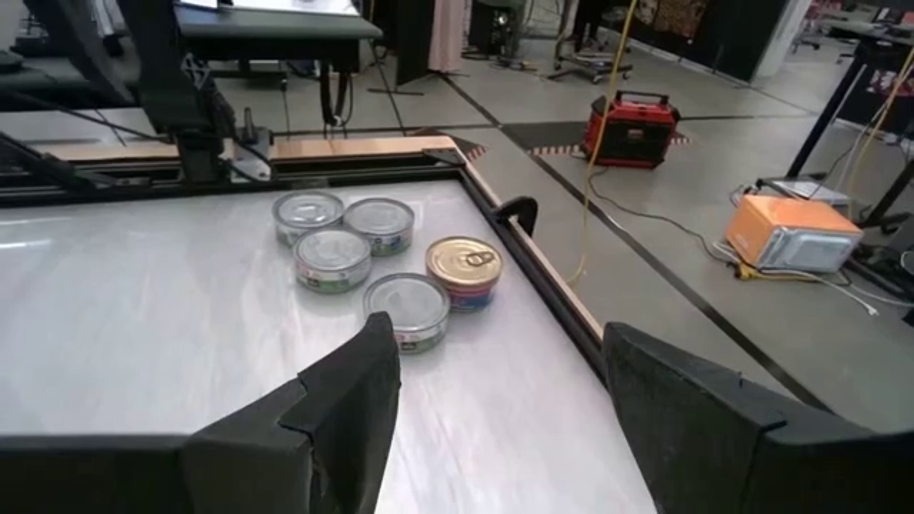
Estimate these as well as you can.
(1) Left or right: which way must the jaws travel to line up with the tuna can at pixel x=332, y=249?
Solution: left
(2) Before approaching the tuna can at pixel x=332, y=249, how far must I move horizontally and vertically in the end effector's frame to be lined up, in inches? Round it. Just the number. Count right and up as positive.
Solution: -6, -5
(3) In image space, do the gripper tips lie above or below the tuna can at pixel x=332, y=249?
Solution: below
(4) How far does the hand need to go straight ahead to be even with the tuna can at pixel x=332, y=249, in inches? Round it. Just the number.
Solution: 15
